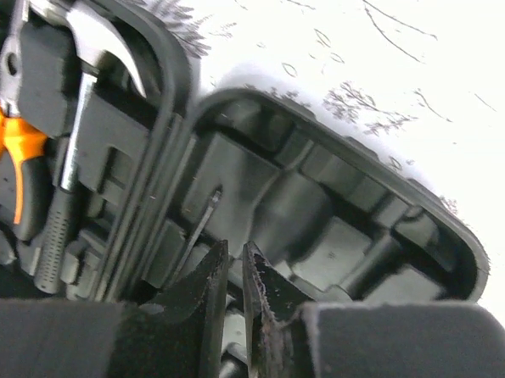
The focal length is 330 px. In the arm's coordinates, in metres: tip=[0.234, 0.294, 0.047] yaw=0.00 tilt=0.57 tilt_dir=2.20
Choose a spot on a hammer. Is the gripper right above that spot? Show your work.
Hammer: pixel (98, 41)
Spot straight below the gripper: (249, 228)
Offset right in the picture ~ -0.073 m
Offset up in the picture ~ 0.086 m
Picture right, in the arm's axes = (cos(yaw), sin(yaw)) = (cos(0.00), sin(0.00)) = (1.000, 0.000)
Picture up, in the arm's axes = (-sin(yaw), cos(yaw)) = (0.000, 1.000)
Move = offset right * picture right + offset up * picture up = -0.073 * (1.000, 0.000) + 0.086 * (0.000, 1.000) = (-0.073, 0.086) m
Goal = tip + move = (0.234, 0.294) + (-0.073, 0.086) = (0.161, 0.380) m
Distance to move = sqrt((-0.073)**2 + 0.086**2) = 0.113 m
Lined up (within 0.02 m)? 0.113 >= 0.02, so no
